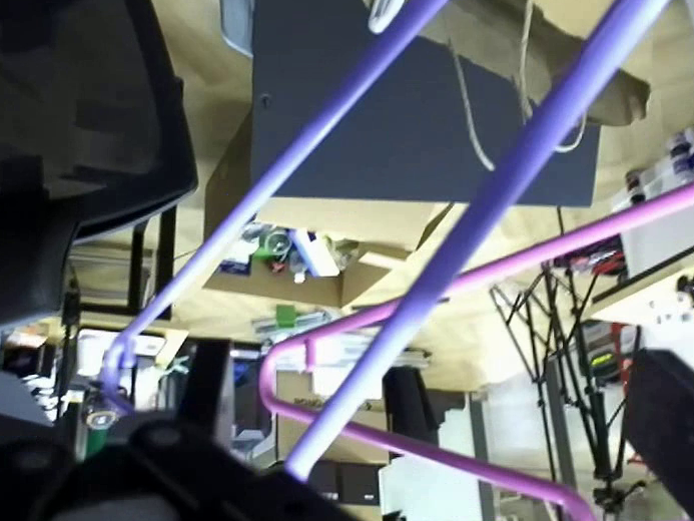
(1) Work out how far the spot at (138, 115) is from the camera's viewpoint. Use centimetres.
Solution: 90.2 centimetres
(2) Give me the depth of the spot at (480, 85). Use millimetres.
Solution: 935 millimetres
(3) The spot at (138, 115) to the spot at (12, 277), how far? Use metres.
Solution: 0.248 metres
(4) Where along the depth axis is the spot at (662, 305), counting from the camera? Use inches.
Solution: 78.9 inches
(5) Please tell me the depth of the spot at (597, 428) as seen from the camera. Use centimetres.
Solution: 278.2 centimetres
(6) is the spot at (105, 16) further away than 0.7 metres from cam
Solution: yes
